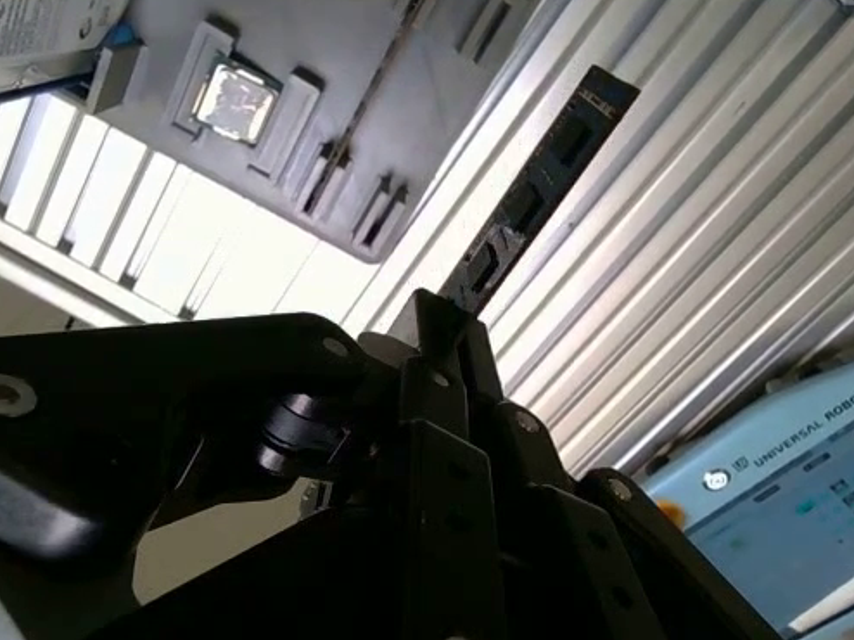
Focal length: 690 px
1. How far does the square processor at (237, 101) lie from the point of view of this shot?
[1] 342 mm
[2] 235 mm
1
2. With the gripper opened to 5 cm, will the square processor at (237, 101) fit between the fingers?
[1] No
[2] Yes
2
